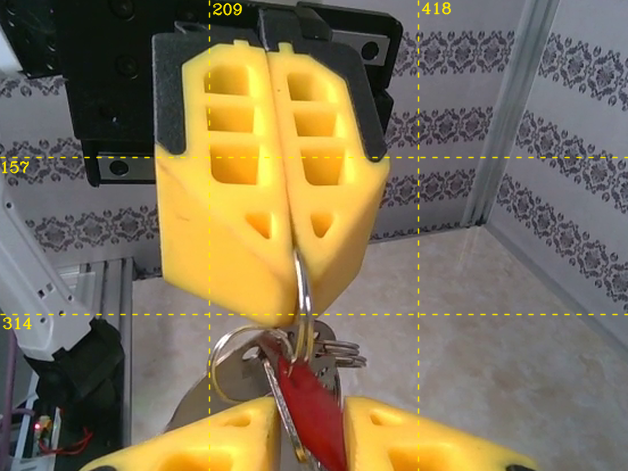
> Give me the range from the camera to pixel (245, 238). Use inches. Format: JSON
{"result_in": 3}
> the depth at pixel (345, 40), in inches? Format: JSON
{"result_in": 6}
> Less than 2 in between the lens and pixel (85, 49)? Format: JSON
{"result": false}
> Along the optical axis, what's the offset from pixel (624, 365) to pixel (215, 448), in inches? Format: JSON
{"result_in": -23}
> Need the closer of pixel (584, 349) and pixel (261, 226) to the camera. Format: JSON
{"result": "pixel (261, 226)"}
